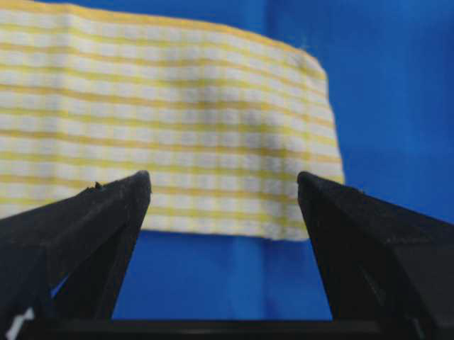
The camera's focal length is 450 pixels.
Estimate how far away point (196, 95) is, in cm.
26.6
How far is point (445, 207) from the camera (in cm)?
29.0
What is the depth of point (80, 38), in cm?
26.6
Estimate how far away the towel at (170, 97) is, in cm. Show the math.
True span ≈ 12.7 cm
Endpoints: (160, 230), (177, 19)
Span in the image = √((177 − 160)² + (230 − 19)²) = 212 px
Depth = focal length × true span ÷ span in the image = 450 × 12.7 ÷ 212 = 27.0 cm
